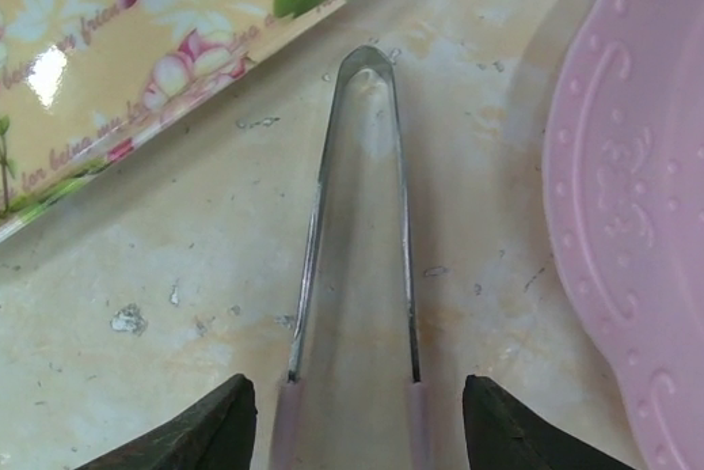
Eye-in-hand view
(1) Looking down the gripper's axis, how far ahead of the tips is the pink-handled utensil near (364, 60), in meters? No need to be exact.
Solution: 0.07
